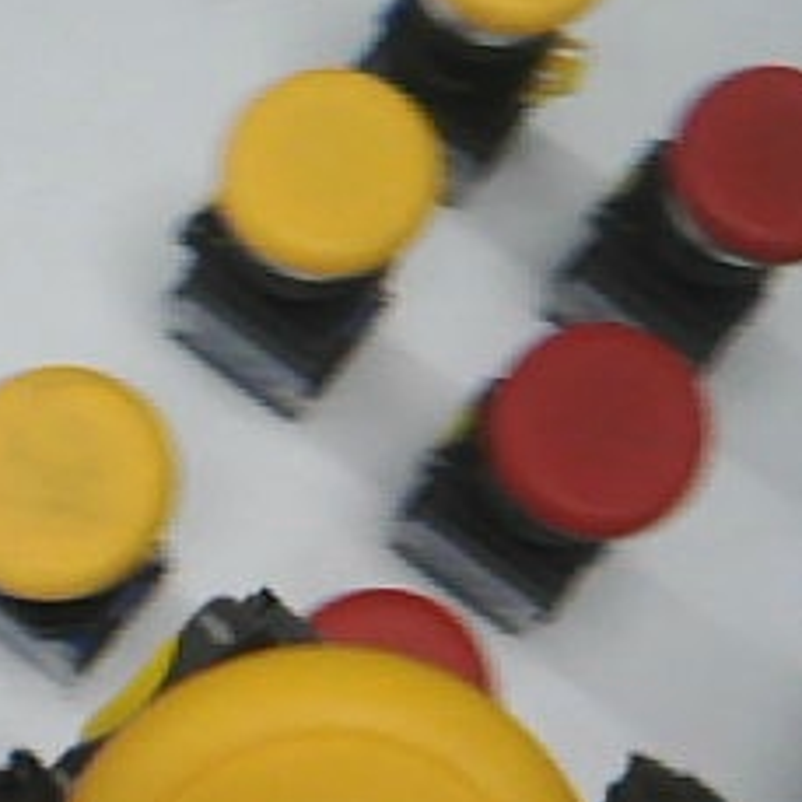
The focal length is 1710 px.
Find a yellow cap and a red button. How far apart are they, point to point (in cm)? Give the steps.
Yellow cap: pixel (334, 169), depth ≈ 28.8 cm
Red button: pixel (768, 162), depth ≈ 30.1 cm
Offset across the image ≈ 7.6 cm
Depth offset = 30.1 − 28.8 = 1.3 cm
Straight-line distance = √(offset across the image² + depth offset²) = √(7.6² + 1.3²) = 7.7 cm
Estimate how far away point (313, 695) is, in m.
0.117
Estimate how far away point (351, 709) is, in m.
0.117
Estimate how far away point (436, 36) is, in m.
0.326
